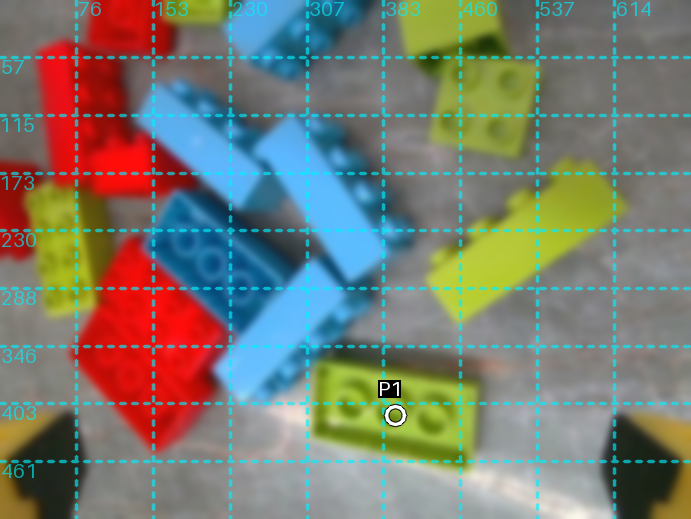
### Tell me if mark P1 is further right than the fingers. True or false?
true

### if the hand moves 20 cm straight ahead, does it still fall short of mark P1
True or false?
false

